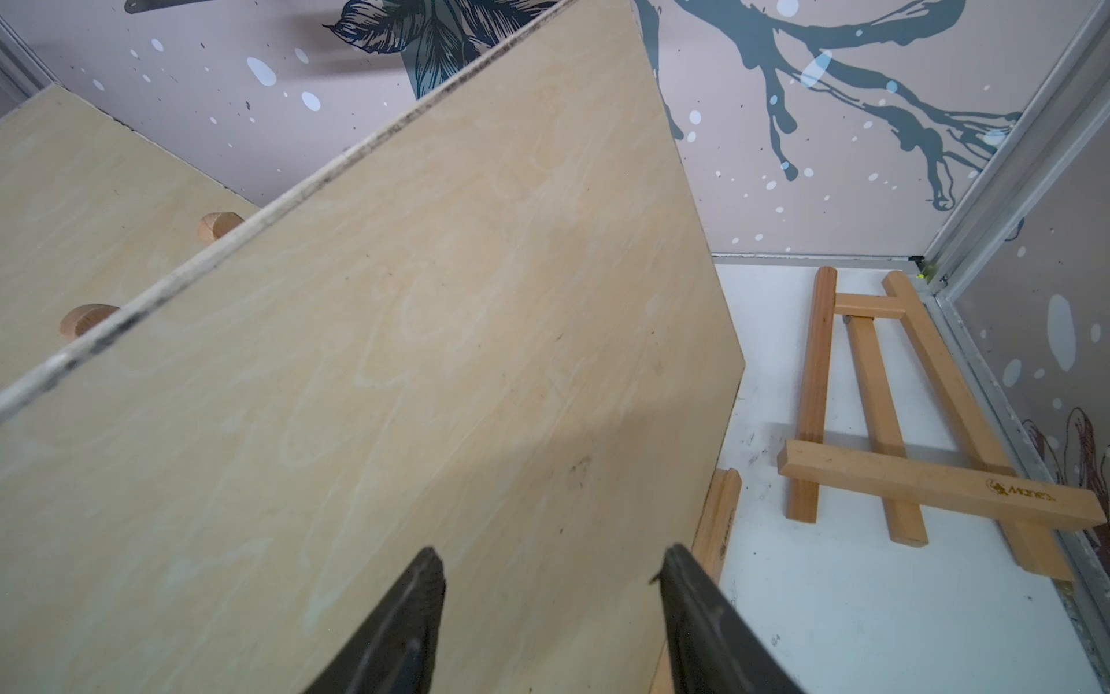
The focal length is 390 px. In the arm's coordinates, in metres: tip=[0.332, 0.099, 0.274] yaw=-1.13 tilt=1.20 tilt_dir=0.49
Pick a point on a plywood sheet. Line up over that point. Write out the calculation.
Plywood sheet: at (448, 365)
Going straight down, the gripper lands at: (588, 639)
Error right in the picture ≈ -0.036 m
Error up in the picture ≈ 0.058 m
Picture right, in the arm's axes = (cos(yaw), sin(yaw)) = (cos(-1.13), sin(-1.13)) = (0.427, -0.904)
Picture up, in the arm's axes = (-sin(yaw), cos(yaw)) = (0.904, 0.427)
Move = error right · picture right + error up · picture up = -0.036 · (0.427, -0.904) + 0.058 · (0.904, 0.427) = (0.037, 0.057) m
Target = tip + move = (0.332, 0.099) + (0.037, 0.057) = (0.369, 0.156) m
Distance to move = √(0.037² + 0.057²) = 0.068 m
Lined up before moving (within 0.02 m)? 0.068 ≥ 0.02, so no
